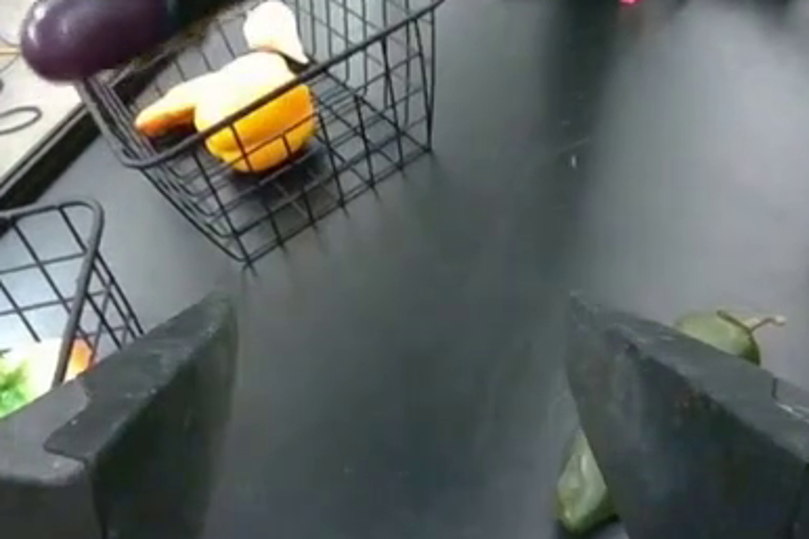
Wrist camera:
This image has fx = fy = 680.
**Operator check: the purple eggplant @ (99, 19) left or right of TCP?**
Left.

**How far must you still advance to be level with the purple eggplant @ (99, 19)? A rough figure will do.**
19 centimeters.

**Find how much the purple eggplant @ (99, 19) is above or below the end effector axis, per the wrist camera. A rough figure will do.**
Up: 3 centimeters.

